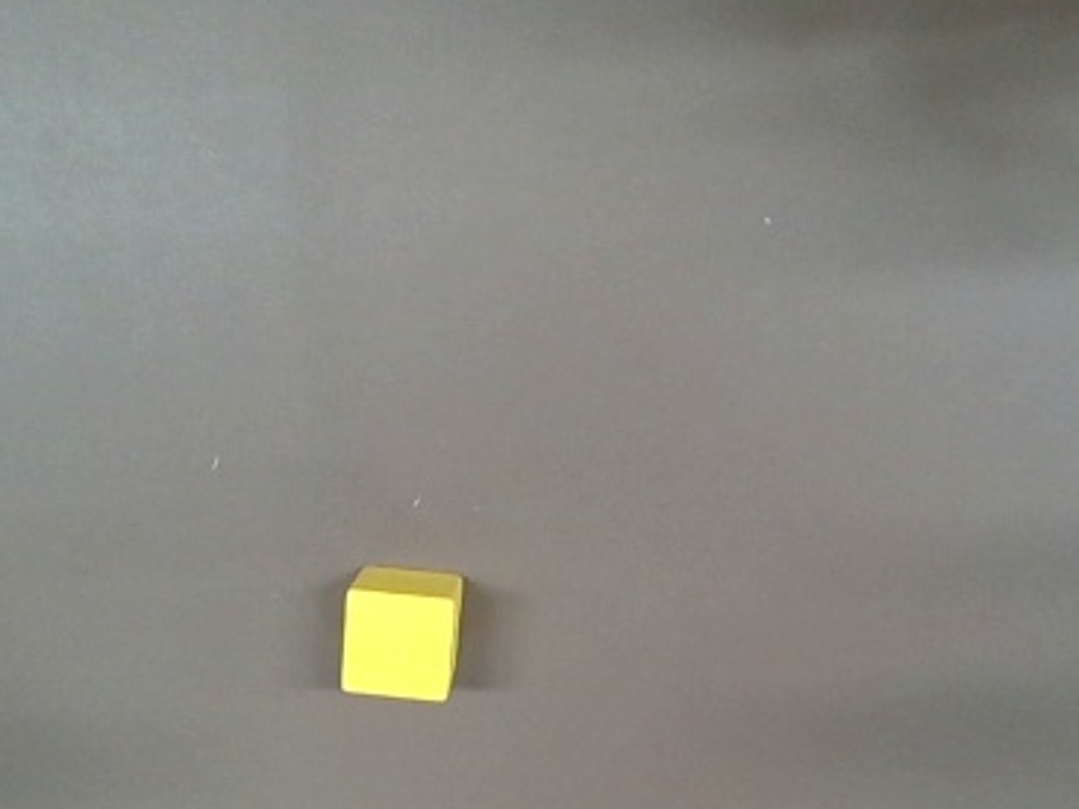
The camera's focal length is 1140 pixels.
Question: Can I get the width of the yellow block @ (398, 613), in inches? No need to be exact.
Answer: 2 inches

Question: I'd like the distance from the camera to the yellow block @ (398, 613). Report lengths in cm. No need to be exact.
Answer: 52 centimeters

